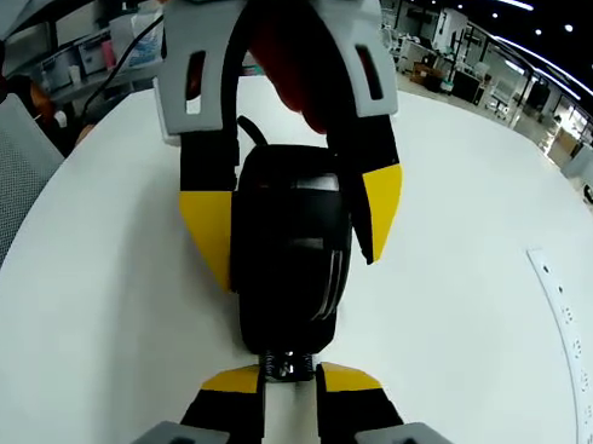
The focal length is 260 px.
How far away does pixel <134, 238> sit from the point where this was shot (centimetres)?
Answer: 16.4
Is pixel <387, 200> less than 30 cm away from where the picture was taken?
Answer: yes
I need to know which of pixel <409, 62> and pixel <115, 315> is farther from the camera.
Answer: pixel <409, 62>
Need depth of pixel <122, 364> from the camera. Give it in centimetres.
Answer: 10.4
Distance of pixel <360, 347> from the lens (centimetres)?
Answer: 12.7
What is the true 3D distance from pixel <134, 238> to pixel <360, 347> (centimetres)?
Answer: 17.1
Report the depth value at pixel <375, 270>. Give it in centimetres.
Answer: 16.4
